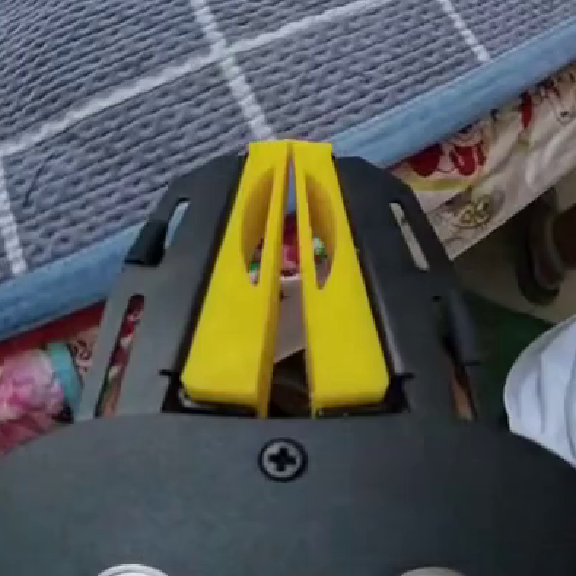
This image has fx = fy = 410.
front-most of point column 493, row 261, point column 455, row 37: point column 455, row 37
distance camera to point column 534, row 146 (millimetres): 326
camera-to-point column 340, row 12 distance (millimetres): 295
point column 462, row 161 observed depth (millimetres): 311
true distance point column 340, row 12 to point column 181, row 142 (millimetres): 182
